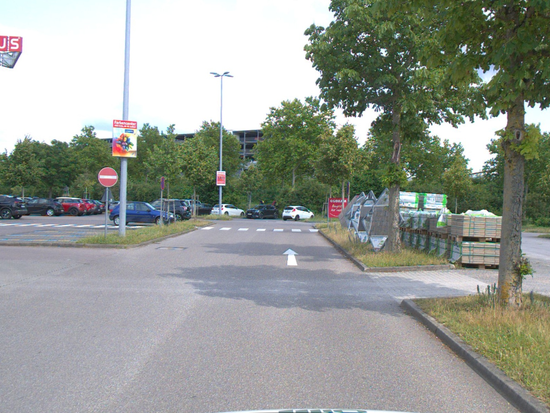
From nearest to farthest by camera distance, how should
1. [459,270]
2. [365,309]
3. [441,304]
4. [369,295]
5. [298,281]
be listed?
[441,304]
[365,309]
[369,295]
[298,281]
[459,270]

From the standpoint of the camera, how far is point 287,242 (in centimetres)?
2137

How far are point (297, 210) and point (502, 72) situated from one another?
48.8 m

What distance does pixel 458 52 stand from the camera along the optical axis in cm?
782

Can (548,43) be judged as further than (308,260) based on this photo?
No

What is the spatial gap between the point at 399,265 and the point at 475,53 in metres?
6.23

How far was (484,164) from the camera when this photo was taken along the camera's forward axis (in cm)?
6069

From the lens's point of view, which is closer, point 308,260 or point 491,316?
point 491,316

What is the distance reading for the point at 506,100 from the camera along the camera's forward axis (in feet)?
22.3

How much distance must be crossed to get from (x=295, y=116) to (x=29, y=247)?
60398mm

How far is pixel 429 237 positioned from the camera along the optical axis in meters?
15.8

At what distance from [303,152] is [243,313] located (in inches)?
2611

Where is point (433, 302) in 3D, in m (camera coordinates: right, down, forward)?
(2.26, 1.29, 7.81)

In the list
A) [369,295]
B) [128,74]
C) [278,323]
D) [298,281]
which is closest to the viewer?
[278,323]

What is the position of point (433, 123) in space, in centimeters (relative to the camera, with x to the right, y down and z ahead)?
(473, -237, 1639)

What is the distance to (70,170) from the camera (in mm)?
54486

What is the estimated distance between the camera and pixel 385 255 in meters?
13.8

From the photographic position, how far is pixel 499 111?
705 centimetres

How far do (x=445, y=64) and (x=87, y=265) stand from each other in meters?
9.44

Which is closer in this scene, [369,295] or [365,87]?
[369,295]

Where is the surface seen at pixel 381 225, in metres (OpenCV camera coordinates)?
(3.04, 0.51, 15.83)

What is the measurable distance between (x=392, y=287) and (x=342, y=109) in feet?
18.4

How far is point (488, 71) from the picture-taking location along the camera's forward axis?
7.81 meters
